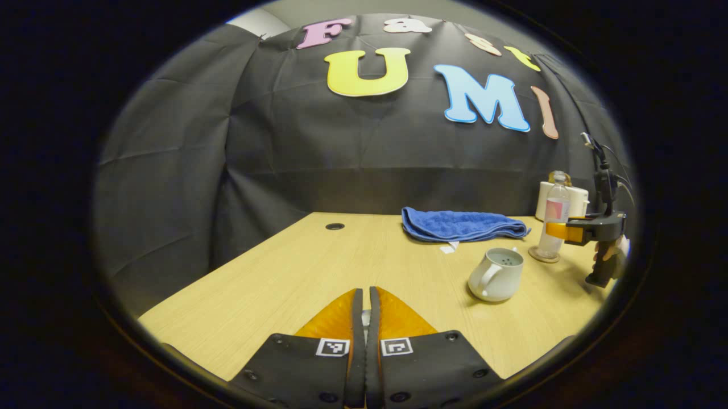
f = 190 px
**Question:** What's the camera depth reading for point (247, 287), in cm? A rough figure will do.
**Answer:** 22 cm.

**Question:** Estimate how far from the lens point (281, 262) is. I need it in cm. A rough figure will do.
**Answer:** 32 cm.

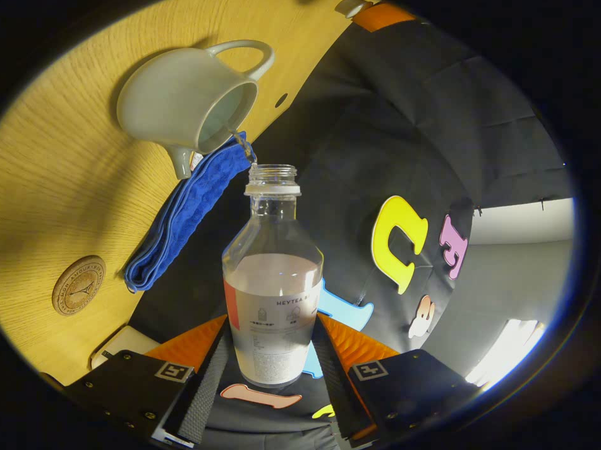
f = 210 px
**Question:** What's the camera depth reading for point (316, 260), in cm? A rough figure will do.
**Answer:** 10 cm.

**Question:** Estimate how far from the lens point (234, 294) is. I need it in cm. A rough figure will do.
**Answer:** 9 cm.

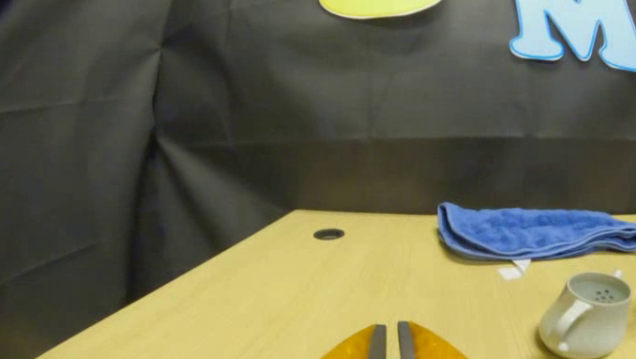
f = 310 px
**Question:** What's the camera depth reading for point (461, 311), in cm? A rough figure will do.
**Answer:** 26 cm.

**Question:** Estimate how far from the lens point (350, 159) is. I need it in cm. A rough figure will do.
**Answer:** 64 cm.

